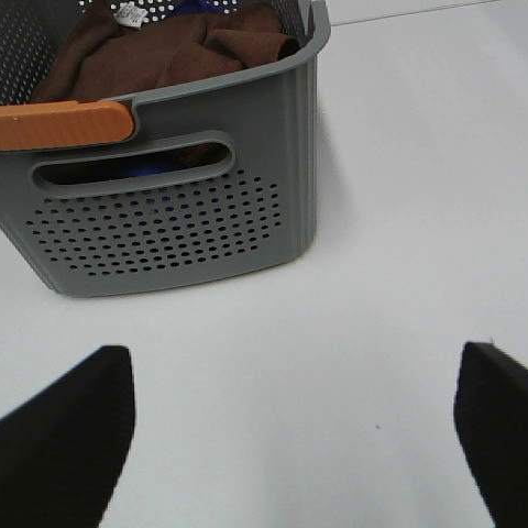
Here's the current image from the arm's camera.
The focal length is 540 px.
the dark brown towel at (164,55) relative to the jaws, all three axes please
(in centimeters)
Should be 9.5 cm left, 5.6 cm up and 34.6 cm forward.
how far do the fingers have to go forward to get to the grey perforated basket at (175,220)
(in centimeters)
About 25.5 cm.
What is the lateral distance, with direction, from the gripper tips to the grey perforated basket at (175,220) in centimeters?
Probably 7.8 cm left.
